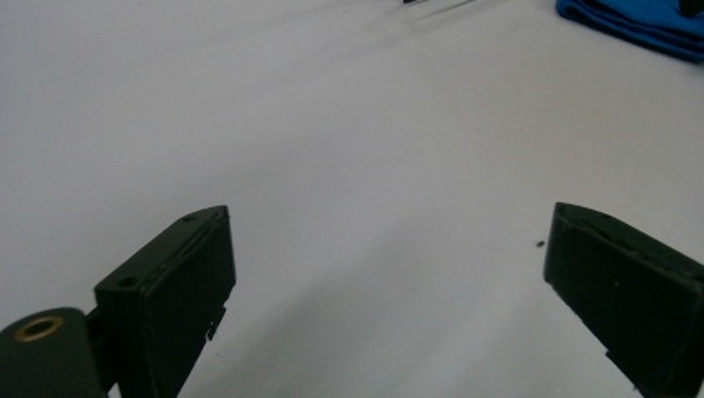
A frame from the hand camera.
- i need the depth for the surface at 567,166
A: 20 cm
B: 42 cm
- A: 20 cm
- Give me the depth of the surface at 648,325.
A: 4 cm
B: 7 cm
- B: 7 cm
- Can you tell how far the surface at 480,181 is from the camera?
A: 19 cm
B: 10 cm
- A: 19 cm
